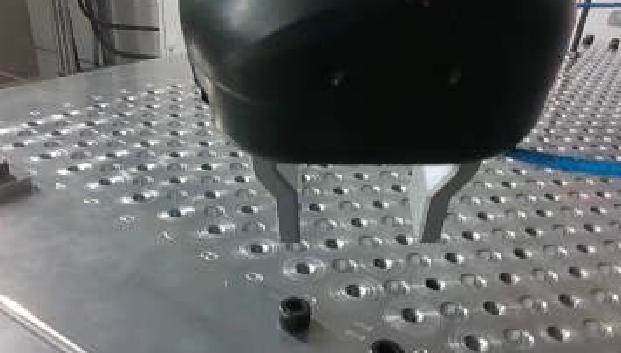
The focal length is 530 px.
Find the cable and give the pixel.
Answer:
(588, 165)

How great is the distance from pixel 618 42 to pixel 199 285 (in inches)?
25.63

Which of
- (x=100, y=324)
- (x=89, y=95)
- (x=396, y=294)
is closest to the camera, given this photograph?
(x=100, y=324)

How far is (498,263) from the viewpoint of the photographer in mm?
193

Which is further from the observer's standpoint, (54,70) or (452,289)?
(54,70)

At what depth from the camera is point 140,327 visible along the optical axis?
14.8 centimetres

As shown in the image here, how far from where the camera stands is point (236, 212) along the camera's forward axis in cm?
21.2

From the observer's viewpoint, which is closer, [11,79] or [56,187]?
[56,187]

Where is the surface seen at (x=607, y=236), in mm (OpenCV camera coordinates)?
(122, 25, 216)

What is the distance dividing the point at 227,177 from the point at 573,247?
0.147 m

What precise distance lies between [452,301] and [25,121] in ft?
0.767

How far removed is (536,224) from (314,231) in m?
0.095

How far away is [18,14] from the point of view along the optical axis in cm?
242.9

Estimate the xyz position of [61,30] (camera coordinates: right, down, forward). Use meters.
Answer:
(-0.866, -0.506, 1.903)

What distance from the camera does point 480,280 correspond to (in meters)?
0.183

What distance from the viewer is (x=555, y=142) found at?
0.314 meters

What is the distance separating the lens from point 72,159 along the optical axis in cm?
24.3

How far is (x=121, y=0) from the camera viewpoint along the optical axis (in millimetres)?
2008
